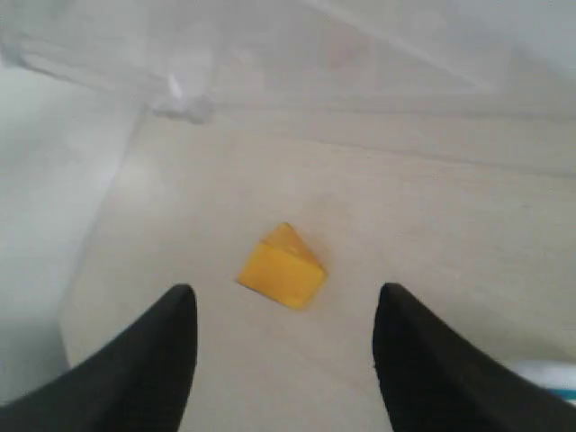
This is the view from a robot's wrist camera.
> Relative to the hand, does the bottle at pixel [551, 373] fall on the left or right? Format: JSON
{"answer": "right"}
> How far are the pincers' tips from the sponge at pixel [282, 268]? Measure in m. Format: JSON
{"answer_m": 0.160}
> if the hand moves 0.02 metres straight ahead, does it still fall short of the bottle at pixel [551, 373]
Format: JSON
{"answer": true}
